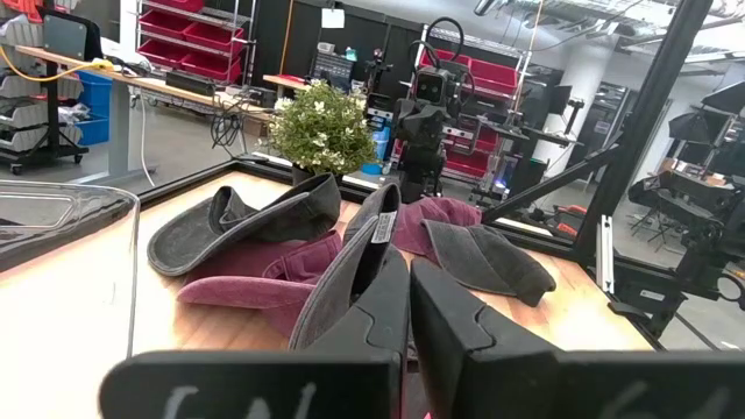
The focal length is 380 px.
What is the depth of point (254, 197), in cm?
66.6
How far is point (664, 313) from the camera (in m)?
0.760
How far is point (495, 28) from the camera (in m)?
4.605
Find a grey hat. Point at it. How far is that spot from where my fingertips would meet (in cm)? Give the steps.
Where the fingertips would meet: pixel (410, 278), depth ≈ 11.0 cm
Grey hat: pixel (218, 222), depth ≈ 46.4 cm
Forward = object depth − fingertip depth = 46.4 − 11.0 = 35.4 cm
Right of the fingertips ≈ -20.5 cm
Down from the fingertips ≈ -0.7 cm
Distance = √(forward² + right² + down²) = √(35.4² + (-20.5)² + (-0.7)²) = 40.9 cm
